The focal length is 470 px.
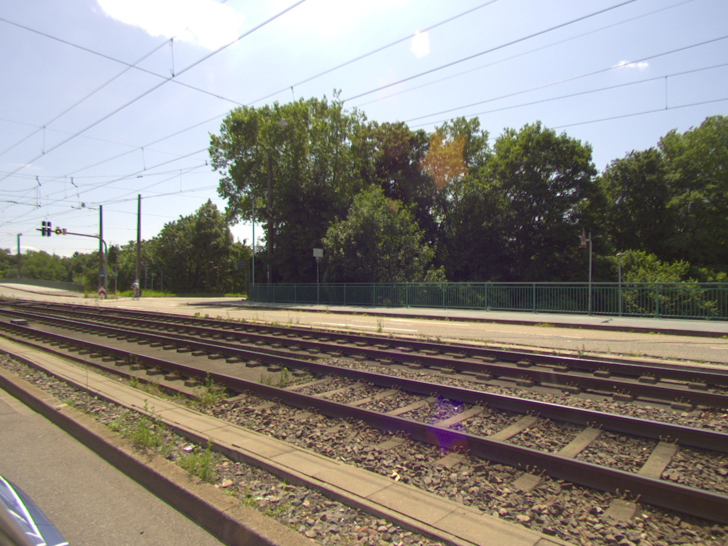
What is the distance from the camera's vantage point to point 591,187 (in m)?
36.1

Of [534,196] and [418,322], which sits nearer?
[418,322]

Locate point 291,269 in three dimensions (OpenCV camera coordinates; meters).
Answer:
(-5.72, -0.28, 37.29)

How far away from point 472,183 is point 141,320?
1144 inches

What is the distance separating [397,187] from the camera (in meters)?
49.4

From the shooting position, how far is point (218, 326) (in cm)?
1483

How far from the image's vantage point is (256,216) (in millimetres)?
44475

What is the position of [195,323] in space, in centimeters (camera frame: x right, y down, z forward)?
(-573, 169, 1630)

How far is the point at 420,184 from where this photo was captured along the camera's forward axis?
44.5 meters

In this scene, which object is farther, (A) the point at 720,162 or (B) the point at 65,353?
(A) the point at 720,162

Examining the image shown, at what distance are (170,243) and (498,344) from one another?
63.4 m

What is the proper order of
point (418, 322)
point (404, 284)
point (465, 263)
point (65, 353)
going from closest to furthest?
point (65, 353) → point (418, 322) → point (404, 284) → point (465, 263)

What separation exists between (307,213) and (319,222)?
1.16m

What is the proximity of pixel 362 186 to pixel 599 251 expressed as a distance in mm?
20479

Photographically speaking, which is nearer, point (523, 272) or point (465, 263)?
point (523, 272)

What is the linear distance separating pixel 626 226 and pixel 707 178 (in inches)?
317

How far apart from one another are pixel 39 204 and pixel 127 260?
37292 millimetres

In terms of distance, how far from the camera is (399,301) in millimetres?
28246

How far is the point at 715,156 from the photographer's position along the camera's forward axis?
42.5 metres

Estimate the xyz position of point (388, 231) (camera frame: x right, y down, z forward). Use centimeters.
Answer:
(152, -245, 2840)

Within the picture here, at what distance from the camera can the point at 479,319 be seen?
18100 mm

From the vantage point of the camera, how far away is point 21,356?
8.24m

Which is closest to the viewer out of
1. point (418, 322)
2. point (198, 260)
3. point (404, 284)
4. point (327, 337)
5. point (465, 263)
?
point (327, 337)
